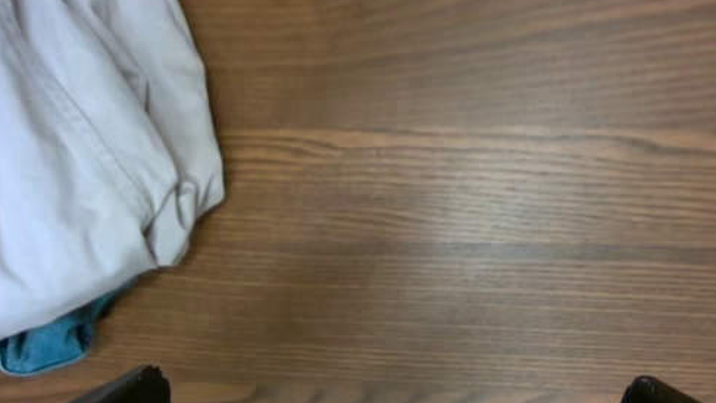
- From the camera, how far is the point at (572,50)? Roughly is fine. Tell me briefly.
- From the viewpoint of this photo, the point at (572,50) is 12 in away.
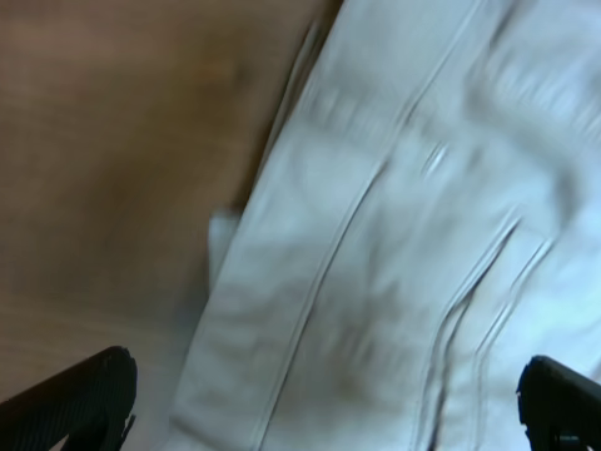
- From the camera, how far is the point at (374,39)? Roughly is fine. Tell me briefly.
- From the viewpoint of this photo, the point at (374,39) is 7 in away.
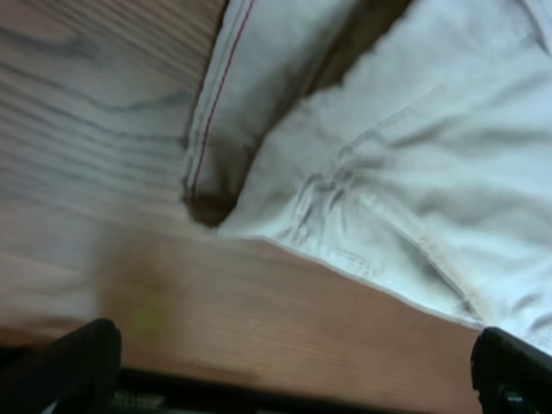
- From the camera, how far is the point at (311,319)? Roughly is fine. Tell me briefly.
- From the viewpoint of this photo, the point at (311,319) is 10 in away.
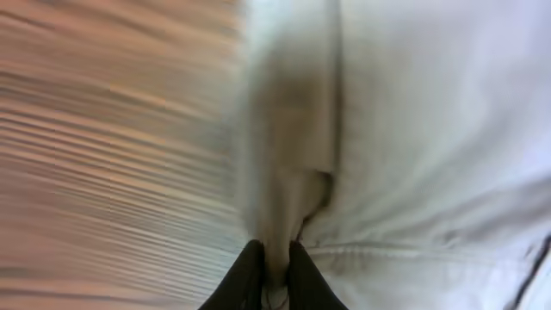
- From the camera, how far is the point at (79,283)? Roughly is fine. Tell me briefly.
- From the viewpoint of this photo, the point at (79,283) is 5 in away.
